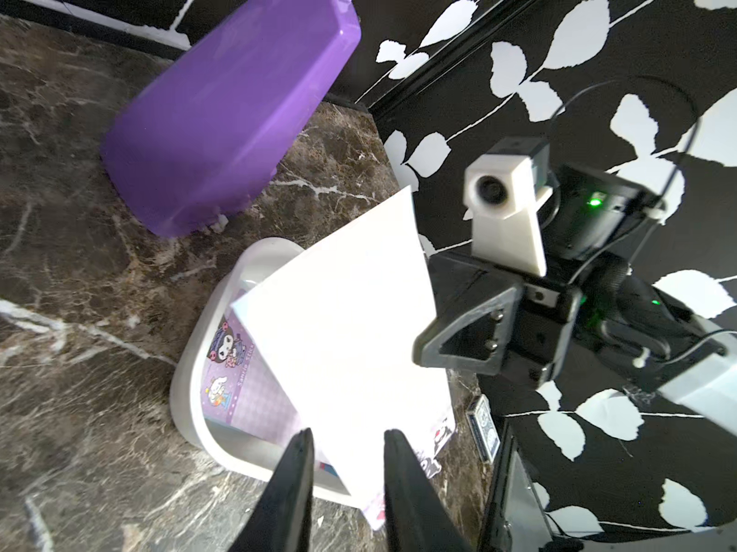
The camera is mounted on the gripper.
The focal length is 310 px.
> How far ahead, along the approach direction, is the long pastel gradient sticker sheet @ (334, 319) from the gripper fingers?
54 millimetres
